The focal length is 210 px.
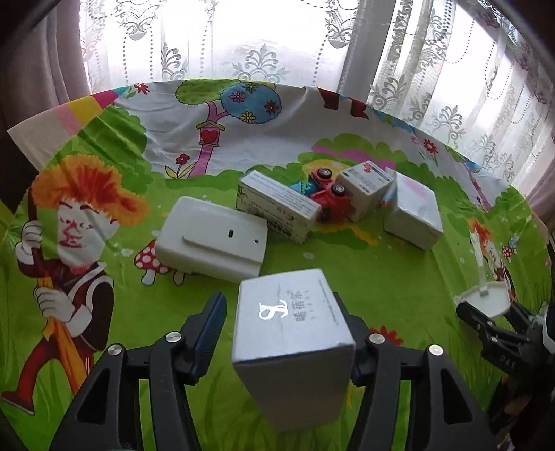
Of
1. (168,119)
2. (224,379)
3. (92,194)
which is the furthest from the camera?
(168,119)

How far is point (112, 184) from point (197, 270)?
5.55 inches

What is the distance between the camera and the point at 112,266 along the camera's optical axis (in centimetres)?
14.6

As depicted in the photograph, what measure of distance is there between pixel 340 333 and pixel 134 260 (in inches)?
6.61

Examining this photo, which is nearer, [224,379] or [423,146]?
[224,379]

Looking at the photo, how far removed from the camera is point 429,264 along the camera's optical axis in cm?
19.7

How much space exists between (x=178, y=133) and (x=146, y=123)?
0.054 m

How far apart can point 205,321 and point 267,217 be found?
4.65 inches

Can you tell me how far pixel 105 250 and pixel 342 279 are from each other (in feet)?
0.700

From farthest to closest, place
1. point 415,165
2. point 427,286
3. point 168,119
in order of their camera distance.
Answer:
point 415,165 → point 168,119 → point 427,286

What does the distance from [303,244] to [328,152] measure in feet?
0.613

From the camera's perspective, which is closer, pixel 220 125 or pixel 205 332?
pixel 205 332

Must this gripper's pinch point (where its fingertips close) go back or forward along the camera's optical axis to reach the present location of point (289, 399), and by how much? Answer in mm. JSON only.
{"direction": "back", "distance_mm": 61}

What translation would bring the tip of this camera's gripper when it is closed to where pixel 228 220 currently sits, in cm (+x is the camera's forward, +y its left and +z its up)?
(3.7, 3.6, 5.0)

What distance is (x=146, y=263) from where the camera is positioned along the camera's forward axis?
15.4 cm

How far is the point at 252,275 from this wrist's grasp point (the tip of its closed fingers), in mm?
28

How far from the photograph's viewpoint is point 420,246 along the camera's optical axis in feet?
0.669

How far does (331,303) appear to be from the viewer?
0.077m

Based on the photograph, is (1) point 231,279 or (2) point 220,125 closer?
(1) point 231,279

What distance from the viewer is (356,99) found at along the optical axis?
366mm

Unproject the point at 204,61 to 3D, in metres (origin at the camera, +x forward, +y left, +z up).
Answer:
(0.281, 0.130, 0.332)

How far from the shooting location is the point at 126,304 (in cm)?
13.2

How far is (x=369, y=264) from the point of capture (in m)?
0.186

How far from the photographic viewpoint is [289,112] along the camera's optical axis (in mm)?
298

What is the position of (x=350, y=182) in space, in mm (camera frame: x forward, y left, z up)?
(194, -75, 56)

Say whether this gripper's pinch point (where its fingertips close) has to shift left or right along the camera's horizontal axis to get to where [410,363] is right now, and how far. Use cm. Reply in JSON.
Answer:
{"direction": "right", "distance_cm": 5.3}

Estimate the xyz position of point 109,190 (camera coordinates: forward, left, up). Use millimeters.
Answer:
(167, 169, 51)
